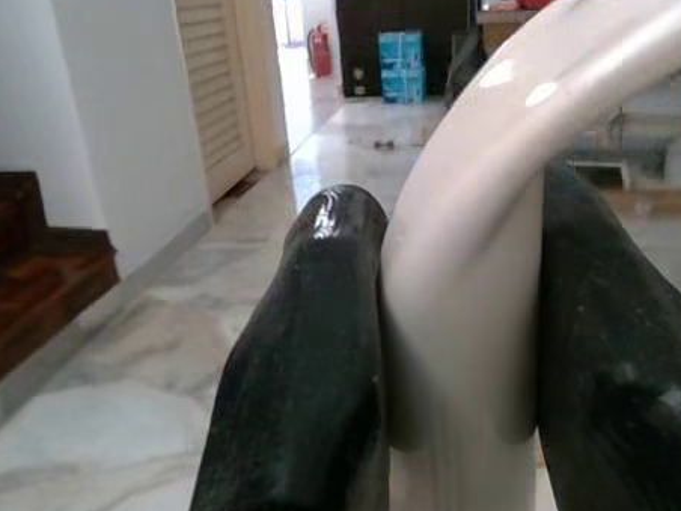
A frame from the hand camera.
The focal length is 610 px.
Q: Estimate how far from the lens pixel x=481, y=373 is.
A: about 7.0 cm
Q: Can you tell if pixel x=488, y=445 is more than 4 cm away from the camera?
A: yes
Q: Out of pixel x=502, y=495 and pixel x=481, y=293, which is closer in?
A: pixel x=481, y=293
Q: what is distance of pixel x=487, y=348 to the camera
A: about 6.8 cm
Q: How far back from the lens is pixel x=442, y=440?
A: about 7.6 cm
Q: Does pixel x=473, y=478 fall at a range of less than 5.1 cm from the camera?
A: no
